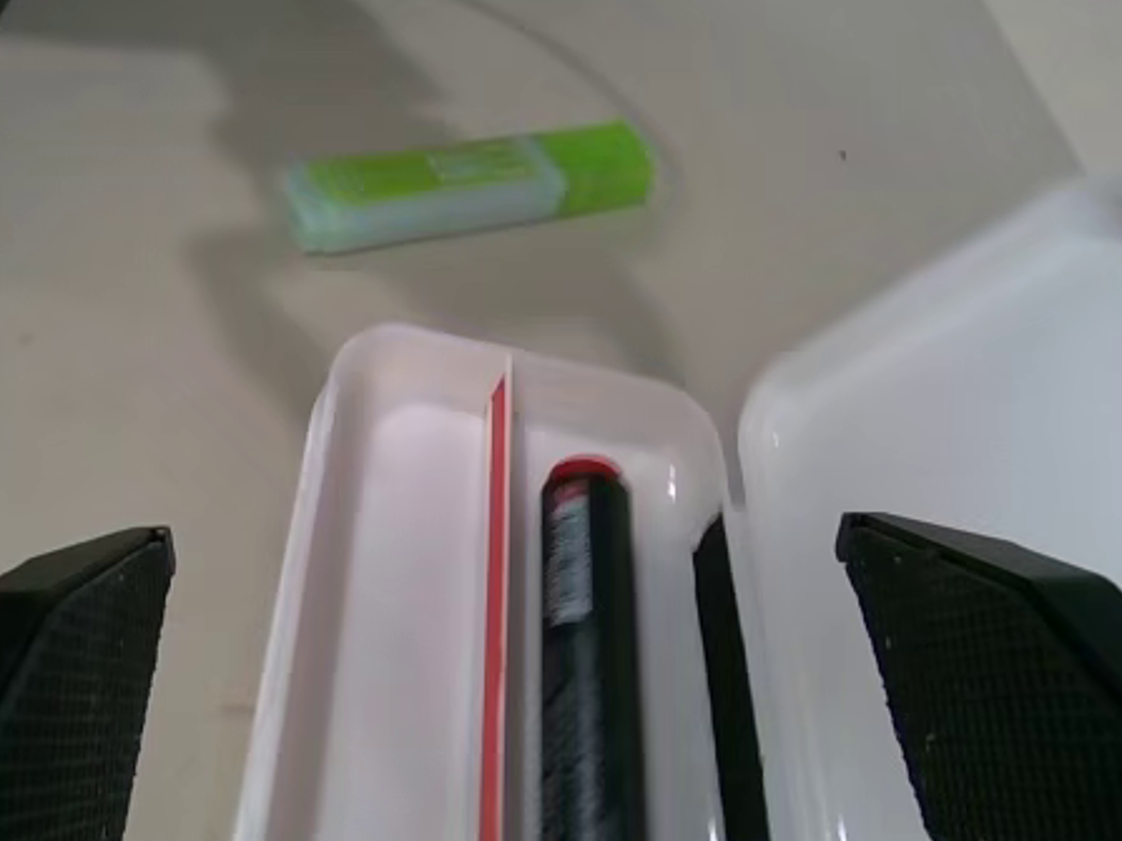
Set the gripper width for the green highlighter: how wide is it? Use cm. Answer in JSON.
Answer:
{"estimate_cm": 2.4}
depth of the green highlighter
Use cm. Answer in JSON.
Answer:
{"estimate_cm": 25.3}
